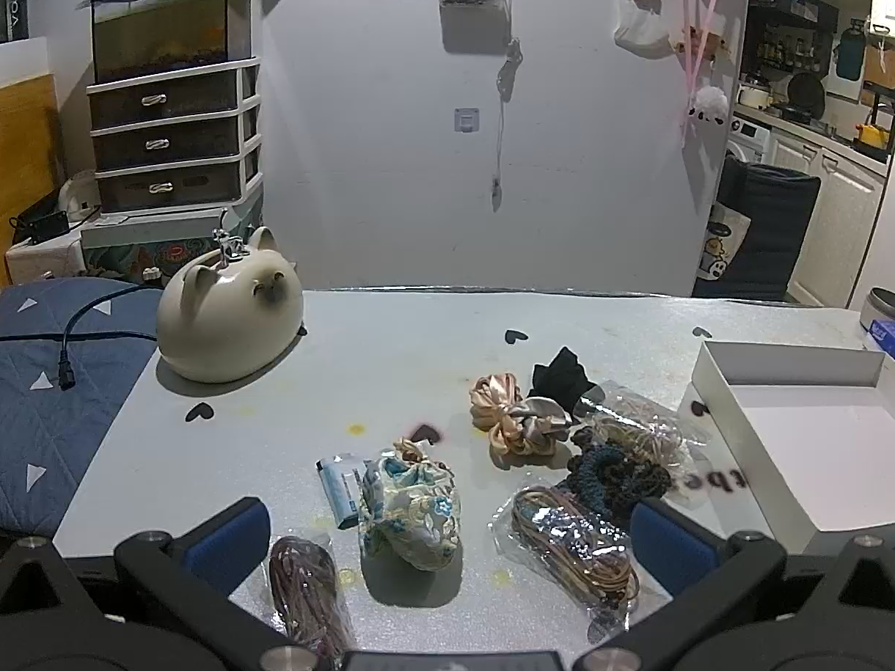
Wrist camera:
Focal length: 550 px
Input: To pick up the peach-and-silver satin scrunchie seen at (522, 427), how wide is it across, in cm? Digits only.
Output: 5.9
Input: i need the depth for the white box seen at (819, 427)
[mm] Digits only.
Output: 522
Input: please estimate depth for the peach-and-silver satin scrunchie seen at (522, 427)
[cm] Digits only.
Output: 46.9
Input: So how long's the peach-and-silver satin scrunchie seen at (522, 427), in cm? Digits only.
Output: 9.6
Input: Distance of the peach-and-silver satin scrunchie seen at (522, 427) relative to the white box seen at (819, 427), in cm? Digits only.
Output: 36.6
